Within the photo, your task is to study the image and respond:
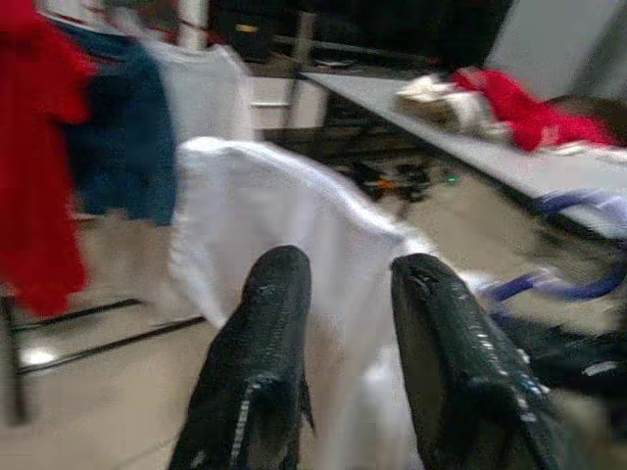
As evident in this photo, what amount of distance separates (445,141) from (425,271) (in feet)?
2.763

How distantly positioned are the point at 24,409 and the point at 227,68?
84.5 centimetres

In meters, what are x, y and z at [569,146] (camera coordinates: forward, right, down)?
(1.014, 0.641, -0.223)

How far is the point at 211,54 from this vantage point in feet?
2.564

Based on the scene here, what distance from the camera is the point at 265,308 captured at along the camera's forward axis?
0.230 ft

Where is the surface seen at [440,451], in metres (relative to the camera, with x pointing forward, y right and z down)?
(0.065, 0.020, 0.036)

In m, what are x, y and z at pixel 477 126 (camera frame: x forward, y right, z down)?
(0.927, 0.372, -0.248)

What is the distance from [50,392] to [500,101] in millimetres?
1212

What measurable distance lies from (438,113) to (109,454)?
1.024 m

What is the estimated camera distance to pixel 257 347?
0.062 meters

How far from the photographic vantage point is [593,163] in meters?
0.939

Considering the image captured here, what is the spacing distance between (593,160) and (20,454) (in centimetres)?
140.8

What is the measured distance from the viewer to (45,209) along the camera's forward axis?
76.1cm

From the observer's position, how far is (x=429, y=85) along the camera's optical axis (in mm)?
978

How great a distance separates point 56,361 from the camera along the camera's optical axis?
971 mm

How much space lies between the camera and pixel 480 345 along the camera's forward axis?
6.2cm

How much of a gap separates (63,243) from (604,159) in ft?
4.096

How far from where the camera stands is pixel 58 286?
2.806ft
